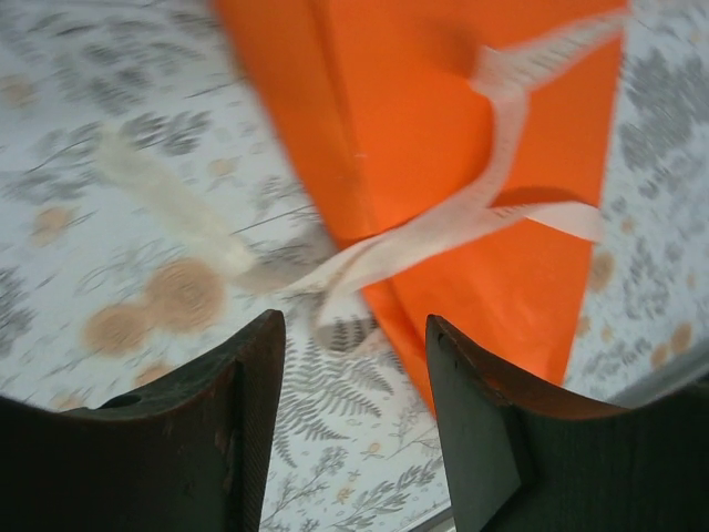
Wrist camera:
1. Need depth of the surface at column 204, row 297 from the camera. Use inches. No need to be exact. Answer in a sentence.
The distance between the camera and the surface at column 204, row 297 comes out to 10 inches.
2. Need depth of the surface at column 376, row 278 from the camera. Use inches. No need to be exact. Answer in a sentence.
The distance between the camera and the surface at column 376, row 278 comes out to 11 inches.
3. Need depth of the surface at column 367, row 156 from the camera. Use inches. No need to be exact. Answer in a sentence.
The distance between the camera and the surface at column 367, row 156 comes out to 10 inches.
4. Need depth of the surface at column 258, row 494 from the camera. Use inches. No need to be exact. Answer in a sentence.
The distance between the camera and the surface at column 258, row 494 comes out to 4 inches.
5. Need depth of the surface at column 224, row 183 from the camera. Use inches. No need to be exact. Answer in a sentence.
The distance between the camera and the surface at column 224, row 183 comes out to 10 inches.
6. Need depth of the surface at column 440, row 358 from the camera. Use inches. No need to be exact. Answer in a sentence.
The distance between the camera and the surface at column 440, row 358 comes out to 5 inches.
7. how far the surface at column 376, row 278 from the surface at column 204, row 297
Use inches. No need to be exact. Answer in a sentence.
The direct distance between the surface at column 376, row 278 and the surface at column 204, row 297 works out to 4 inches.
